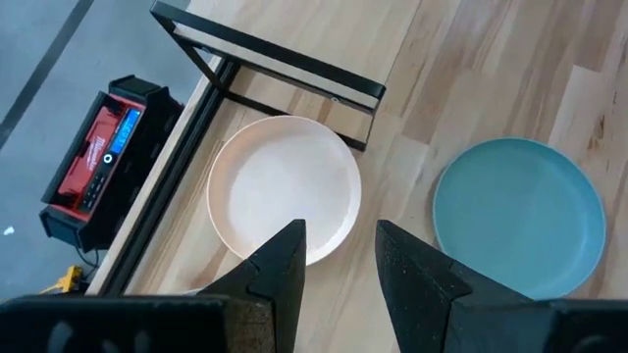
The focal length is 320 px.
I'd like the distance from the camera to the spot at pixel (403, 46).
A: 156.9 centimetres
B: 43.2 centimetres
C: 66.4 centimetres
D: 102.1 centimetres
B
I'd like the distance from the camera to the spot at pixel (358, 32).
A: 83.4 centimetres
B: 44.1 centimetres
B
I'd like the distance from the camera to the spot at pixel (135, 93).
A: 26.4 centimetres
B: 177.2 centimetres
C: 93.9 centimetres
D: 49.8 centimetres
C
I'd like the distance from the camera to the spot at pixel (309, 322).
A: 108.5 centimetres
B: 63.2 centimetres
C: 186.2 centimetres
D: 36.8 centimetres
D
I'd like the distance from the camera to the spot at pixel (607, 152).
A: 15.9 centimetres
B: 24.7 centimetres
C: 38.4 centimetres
C
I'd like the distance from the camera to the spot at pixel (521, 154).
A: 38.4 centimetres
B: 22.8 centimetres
A
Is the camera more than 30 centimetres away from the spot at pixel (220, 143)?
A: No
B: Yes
B
